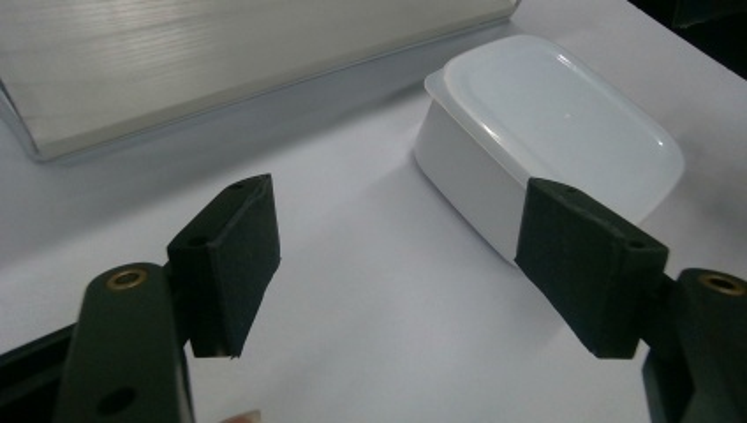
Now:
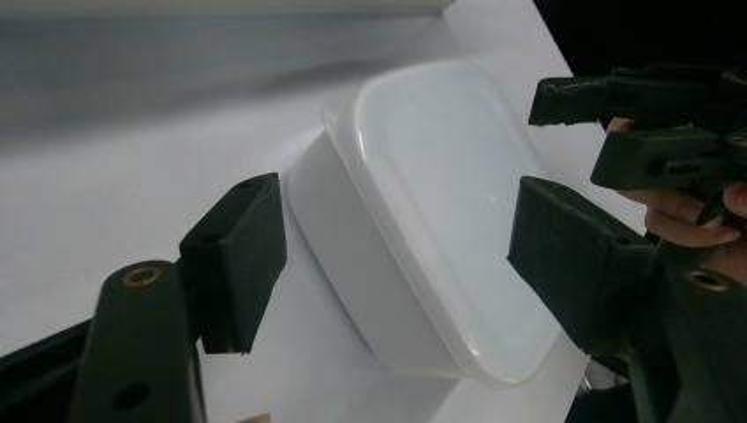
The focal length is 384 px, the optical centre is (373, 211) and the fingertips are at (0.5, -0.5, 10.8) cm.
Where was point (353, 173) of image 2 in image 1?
[458, 120]
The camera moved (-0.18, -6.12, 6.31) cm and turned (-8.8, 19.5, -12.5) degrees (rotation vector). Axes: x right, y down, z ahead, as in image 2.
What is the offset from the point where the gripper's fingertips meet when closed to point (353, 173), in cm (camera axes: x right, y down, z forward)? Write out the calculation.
Match in image 1: (458, 120)
Lens distortion: small
Corrected for the turn = (458, 120) rotated by (8.8, -19.5, 12.5) degrees = (352, 65)
Shift in y = 65 - 173 = -108 px
Pixels from centre = 65 - 211 = -146 px
Depth = (focal length × move down - pixels from centre × move ahead) / shift = (384 × (-6.12) - (-146) × 6.31) / (-108) = (-2350.08 - (-921.26)) / (-108) = -1428.82 / (-108) = 13.2 cm
Right of the camera = (x - centre x) × depth / focal length = (353 - 373) × 13.2 / 384 = -0.7 cm
Down from the camera = (y - centre y) × depth / focal length = (173 - 211) × 13.2 / 384 = -1.3 cm
Offset = (right, down, depth) - fingertips = (-0.7, -1.3, 13.2) - (0.5, -0.5, 10.8) = (-1.2, -0.8, 2.4) cm
Between the fingers? no
